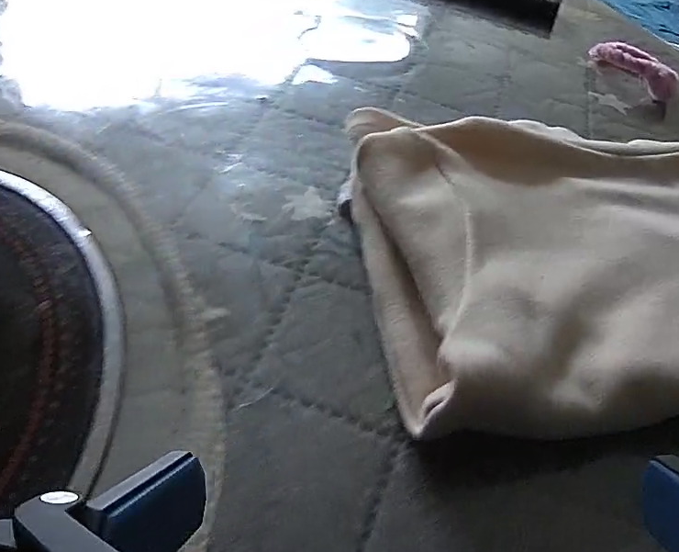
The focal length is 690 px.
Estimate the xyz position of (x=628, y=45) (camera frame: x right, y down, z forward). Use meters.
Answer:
(0.229, -0.189, 0.495)

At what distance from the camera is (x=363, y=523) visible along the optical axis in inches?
7.11

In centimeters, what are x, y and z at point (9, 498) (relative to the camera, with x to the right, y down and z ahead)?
(-9.7, 6.2, 17.3)

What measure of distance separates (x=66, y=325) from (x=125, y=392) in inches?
1.49

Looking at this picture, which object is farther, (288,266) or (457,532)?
(288,266)

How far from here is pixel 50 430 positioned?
0.631 feet

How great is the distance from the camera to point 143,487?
118 mm

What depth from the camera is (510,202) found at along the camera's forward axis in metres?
0.256

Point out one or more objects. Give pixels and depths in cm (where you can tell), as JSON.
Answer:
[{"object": "glass-covered quilted table", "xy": [201, 162]}, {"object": "cream garment", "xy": [594, 274], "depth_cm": 23.6}]

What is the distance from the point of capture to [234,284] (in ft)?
0.796

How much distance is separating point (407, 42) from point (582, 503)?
0.319m

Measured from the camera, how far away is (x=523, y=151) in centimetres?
28.0

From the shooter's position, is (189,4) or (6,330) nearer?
(6,330)

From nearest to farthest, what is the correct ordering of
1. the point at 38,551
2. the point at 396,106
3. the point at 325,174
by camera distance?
the point at 38,551, the point at 325,174, the point at 396,106

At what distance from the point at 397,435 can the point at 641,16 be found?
168.5 cm

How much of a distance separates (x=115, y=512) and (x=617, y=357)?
16.4 centimetres

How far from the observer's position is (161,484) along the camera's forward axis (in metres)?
0.122

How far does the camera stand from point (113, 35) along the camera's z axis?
1.252 ft
